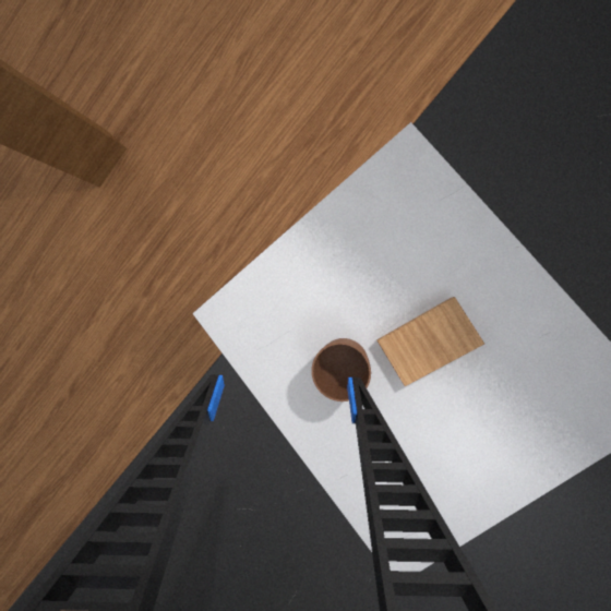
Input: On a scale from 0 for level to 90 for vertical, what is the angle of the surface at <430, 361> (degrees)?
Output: 0°
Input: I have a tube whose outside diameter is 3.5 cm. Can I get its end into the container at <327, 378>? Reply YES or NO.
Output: YES
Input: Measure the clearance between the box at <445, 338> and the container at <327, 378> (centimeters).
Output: 1.5 cm
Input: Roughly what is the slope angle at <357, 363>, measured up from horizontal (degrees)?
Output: 0°
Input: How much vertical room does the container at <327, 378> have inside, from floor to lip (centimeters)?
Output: 4.1 cm
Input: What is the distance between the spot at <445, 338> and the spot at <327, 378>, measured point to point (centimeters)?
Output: 12.2 cm
